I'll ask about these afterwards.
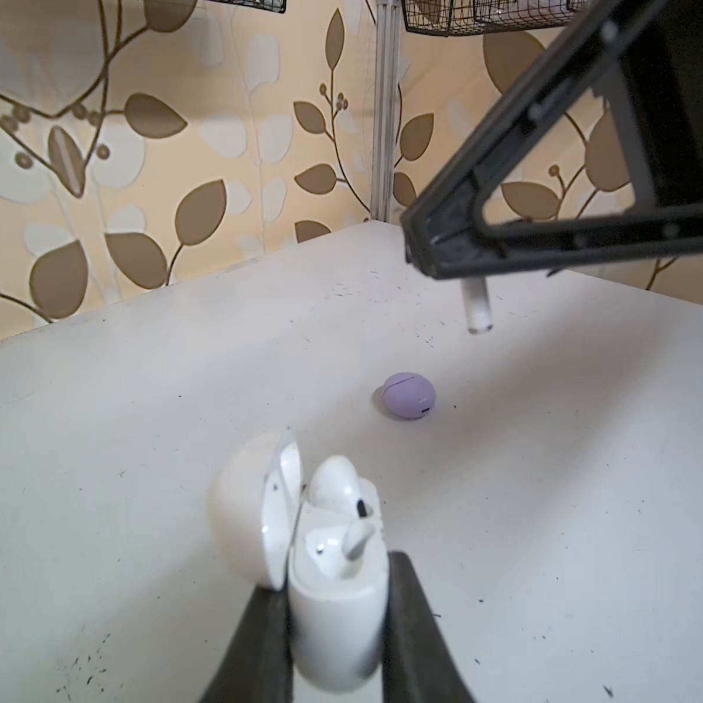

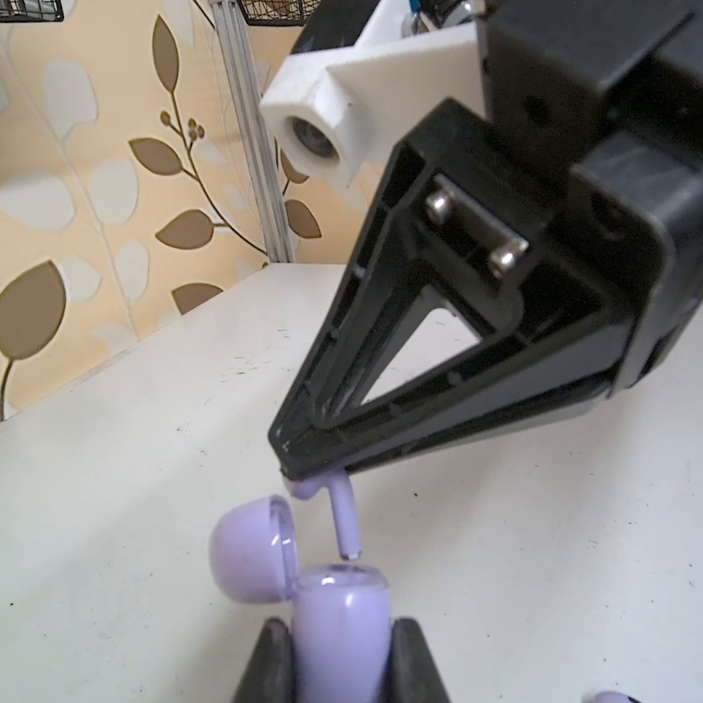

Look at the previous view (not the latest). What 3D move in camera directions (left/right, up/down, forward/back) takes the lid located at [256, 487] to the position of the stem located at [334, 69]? Right 0.8 cm, up 51.1 cm and forward 64.2 cm.
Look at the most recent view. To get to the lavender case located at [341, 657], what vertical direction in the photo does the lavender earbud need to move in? Down.
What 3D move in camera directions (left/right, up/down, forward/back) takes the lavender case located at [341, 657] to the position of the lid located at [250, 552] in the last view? Left 2.0 cm, up 1.1 cm and forward 1.8 cm.
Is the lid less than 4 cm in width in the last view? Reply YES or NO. YES.
